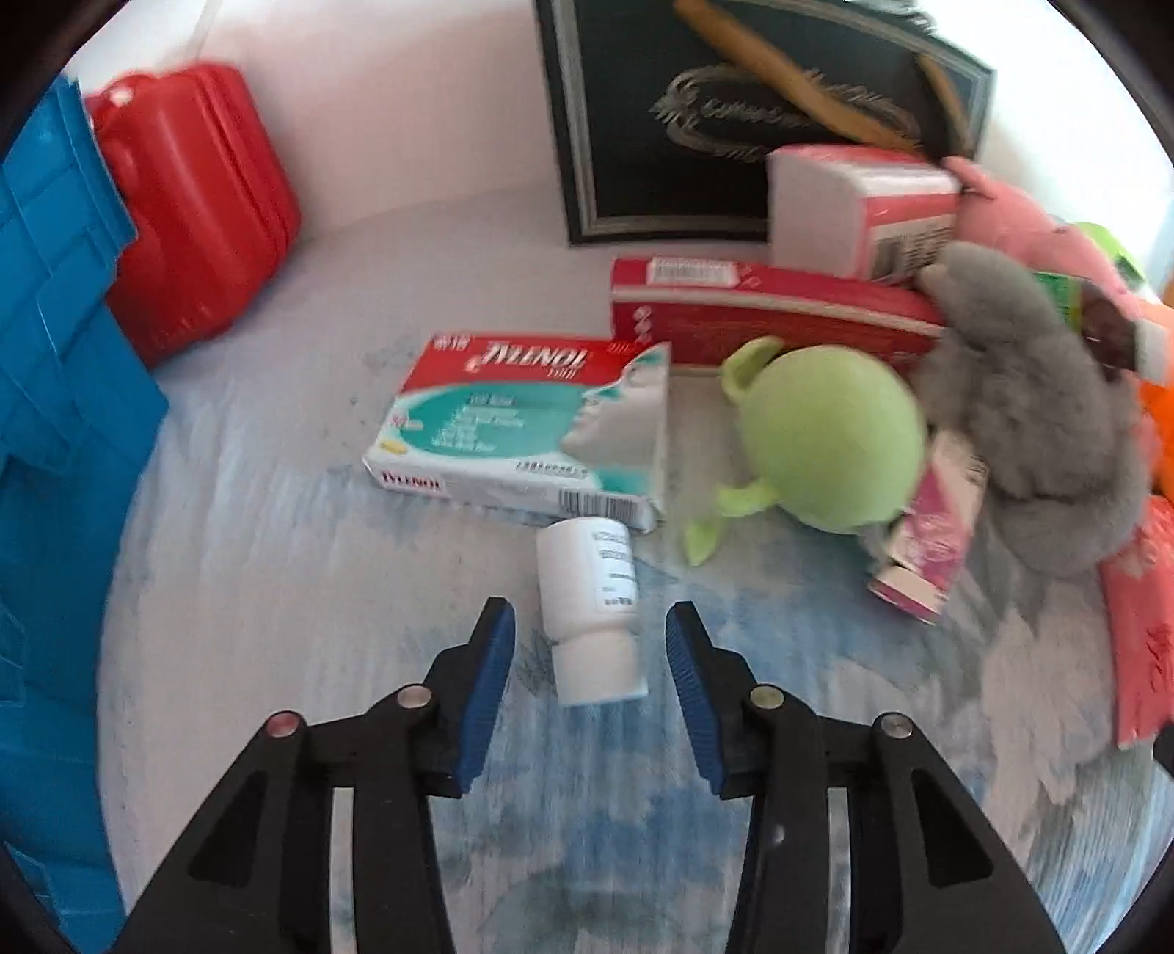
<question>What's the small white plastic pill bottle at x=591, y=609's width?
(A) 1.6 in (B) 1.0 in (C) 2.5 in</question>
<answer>B</answer>
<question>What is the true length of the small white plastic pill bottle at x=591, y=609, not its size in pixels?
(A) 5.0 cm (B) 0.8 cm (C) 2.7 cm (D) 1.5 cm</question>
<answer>A</answer>
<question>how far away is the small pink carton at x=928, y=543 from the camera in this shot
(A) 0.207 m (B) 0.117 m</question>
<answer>B</answer>
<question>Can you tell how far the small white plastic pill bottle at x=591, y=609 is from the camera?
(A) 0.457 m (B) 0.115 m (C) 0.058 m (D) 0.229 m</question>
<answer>B</answer>
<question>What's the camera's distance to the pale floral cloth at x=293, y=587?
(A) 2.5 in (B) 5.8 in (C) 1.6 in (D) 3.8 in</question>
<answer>B</answer>
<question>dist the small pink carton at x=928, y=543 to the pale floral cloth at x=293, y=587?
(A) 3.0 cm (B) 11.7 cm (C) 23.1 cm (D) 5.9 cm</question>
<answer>C</answer>
